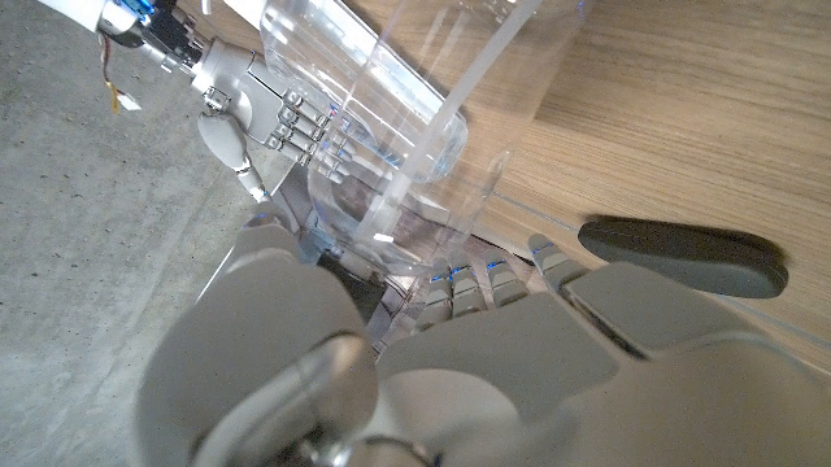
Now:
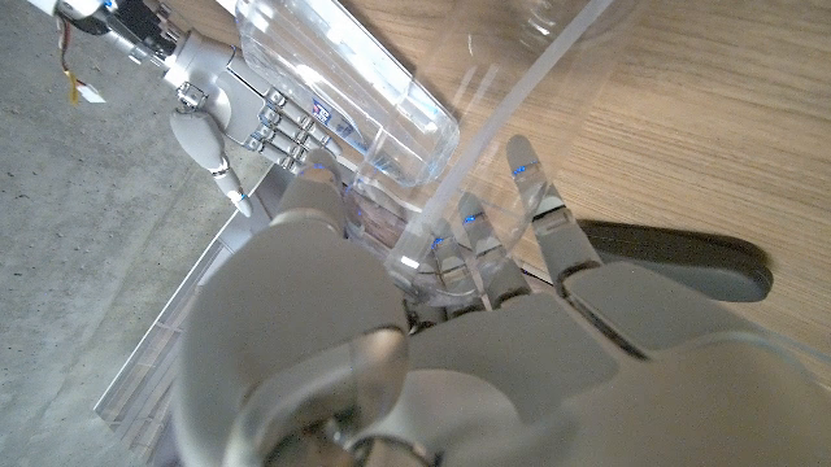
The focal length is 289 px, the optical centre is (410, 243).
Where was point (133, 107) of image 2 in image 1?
[168, 111]
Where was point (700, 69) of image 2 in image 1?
[696, 70]
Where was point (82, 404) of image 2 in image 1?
[129, 383]
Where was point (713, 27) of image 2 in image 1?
[704, 32]
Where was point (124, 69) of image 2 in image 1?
[160, 76]
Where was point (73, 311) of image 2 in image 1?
[120, 300]
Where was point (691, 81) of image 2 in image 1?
[688, 81]
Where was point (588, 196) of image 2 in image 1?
[598, 191]
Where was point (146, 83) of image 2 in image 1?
[179, 89]
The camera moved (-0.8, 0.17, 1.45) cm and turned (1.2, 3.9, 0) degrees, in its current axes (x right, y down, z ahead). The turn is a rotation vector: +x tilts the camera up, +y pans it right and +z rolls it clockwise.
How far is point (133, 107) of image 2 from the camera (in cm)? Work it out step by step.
In image 1: (168, 111)
Lens distortion: small, but non-square pixels can throw off triangulation
Estimated depth ≈ 61.5 cm
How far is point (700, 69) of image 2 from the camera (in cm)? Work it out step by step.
In image 1: (696, 70)
Lens distortion: small, but non-square pixels can throw off triangulation
Estimated depth ≈ 13.7 cm
